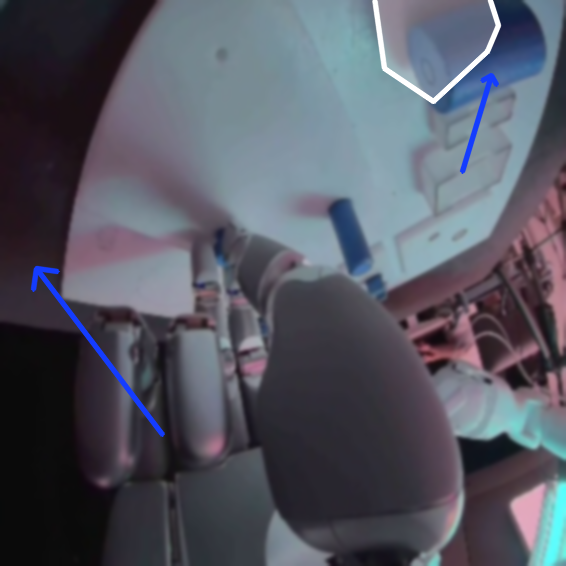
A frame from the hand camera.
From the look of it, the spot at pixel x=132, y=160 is 84 mm from the camera.
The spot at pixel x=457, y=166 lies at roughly 111 mm from the camera.
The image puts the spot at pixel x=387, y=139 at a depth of 111 mm.
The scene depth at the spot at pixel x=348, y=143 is 111 mm.
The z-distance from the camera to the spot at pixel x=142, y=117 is 72 mm.
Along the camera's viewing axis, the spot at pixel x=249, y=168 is 111 mm out.
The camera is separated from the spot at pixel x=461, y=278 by 437 mm.
